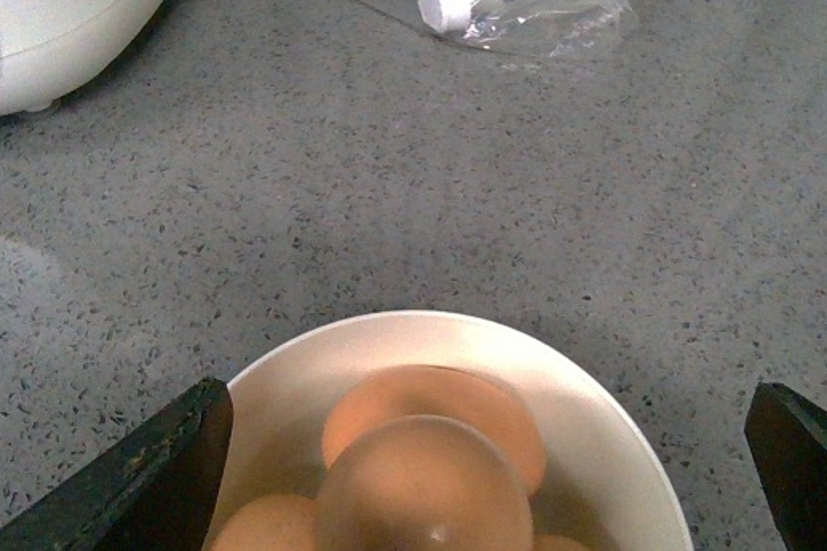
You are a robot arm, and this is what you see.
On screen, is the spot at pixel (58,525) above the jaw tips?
No.

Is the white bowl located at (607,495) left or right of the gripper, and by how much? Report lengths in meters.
Right 0.035 m.

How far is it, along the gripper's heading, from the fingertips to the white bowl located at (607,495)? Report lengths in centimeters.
2.7 cm.

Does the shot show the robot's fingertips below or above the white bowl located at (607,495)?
Above.

